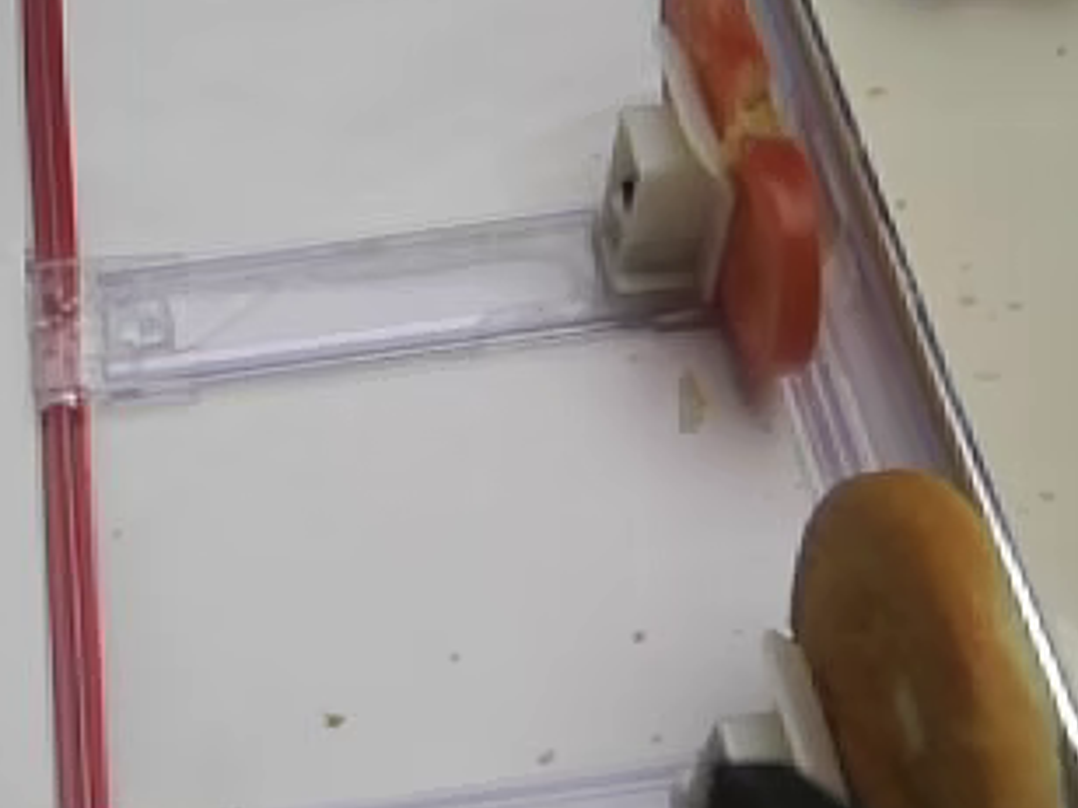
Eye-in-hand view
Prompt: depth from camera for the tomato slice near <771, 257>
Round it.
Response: 33 cm

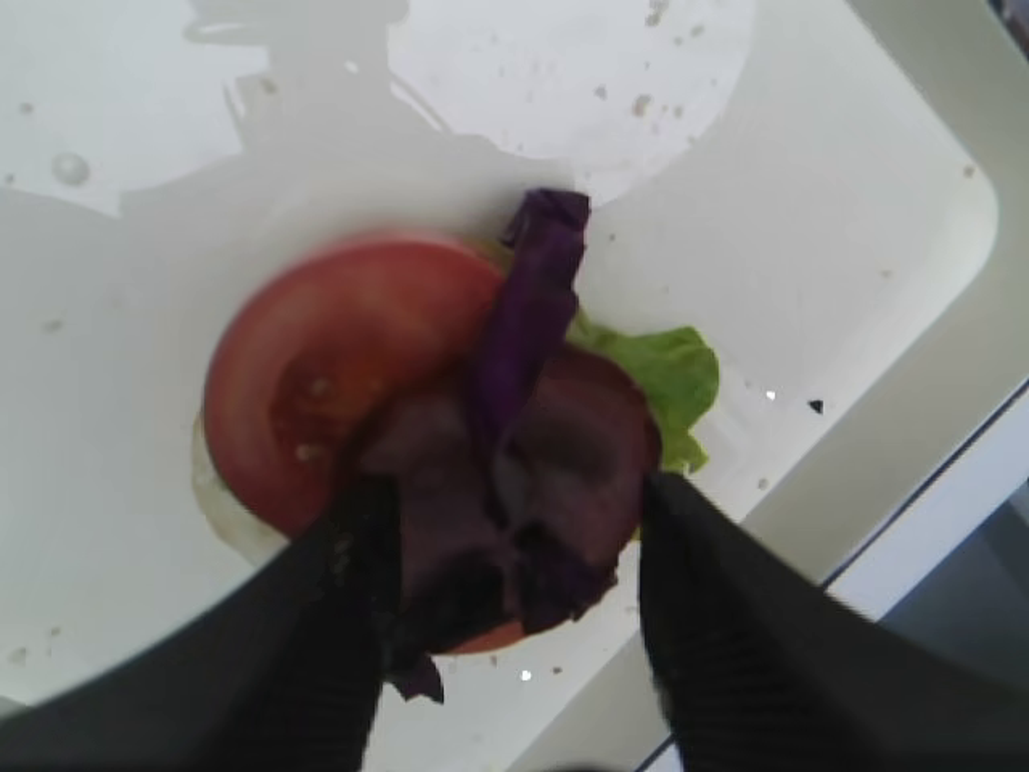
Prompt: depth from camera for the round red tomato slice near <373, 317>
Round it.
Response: 13 cm

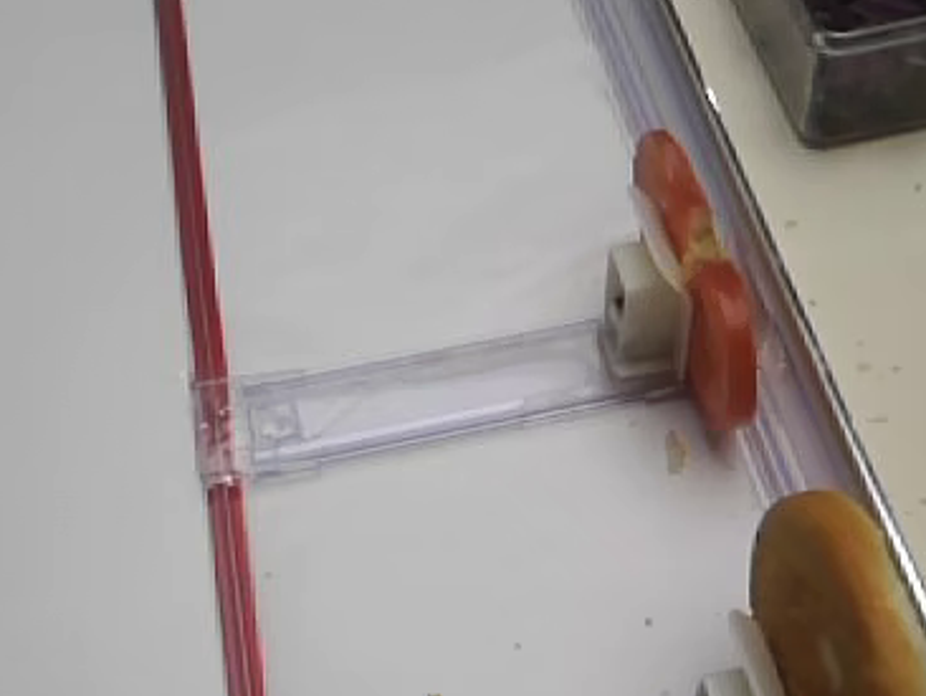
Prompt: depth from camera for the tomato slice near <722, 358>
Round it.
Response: 34 cm

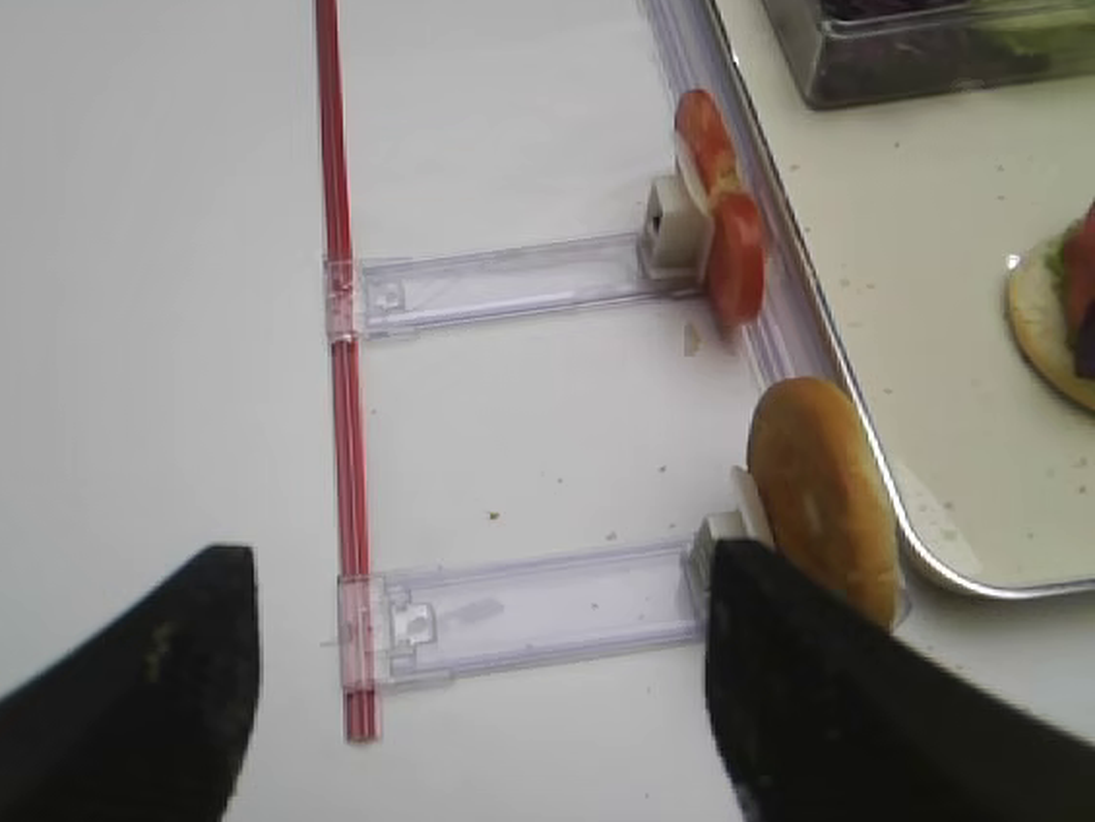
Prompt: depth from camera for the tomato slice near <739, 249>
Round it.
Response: 33 cm

